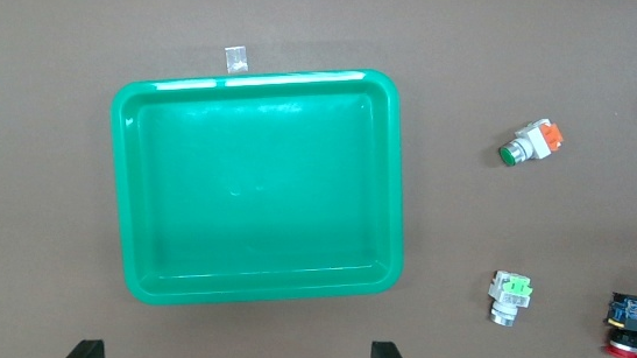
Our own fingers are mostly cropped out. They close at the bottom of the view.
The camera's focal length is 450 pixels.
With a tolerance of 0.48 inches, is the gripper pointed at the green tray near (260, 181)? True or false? false
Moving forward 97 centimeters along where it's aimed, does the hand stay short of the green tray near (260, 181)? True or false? false
